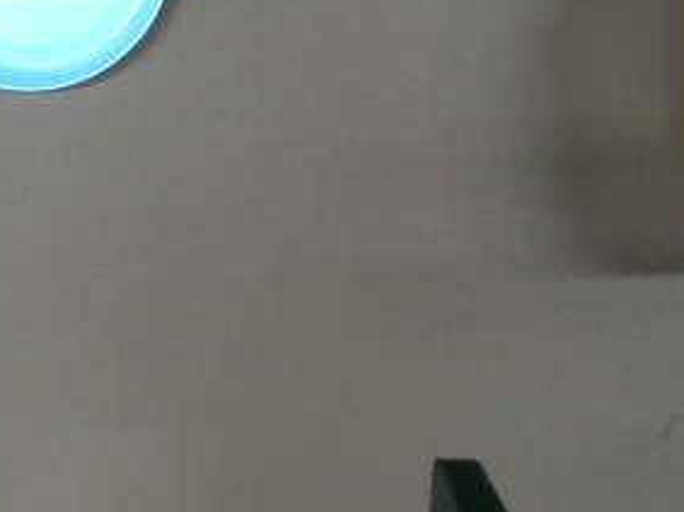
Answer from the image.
**the depth at pixel (x=598, y=310)?**
0.654 metres.

**how far pixel (x=269, y=3) from pixel (x=296, y=138)**
0.089 metres.

**what is distance of pixel (x=158, y=329) to the camera**
0.626 metres.

**How far does the camera sit from pixel (x=20, y=327)?**
0.616 metres.

**If you measured straight from pixel (x=158, y=329) to pixel (x=240, y=83) with a ruler, what would you get?**
0.174 metres.

**What distance is pixel (x=240, y=83) from the camera at?**
0.595 metres.

**Camera distance of pixel (x=269, y=3)?**
0.585 metres.

**Find the distance between pixel (x=598, y=310) and pixel (x=20, y=327).**
0.385 metres.

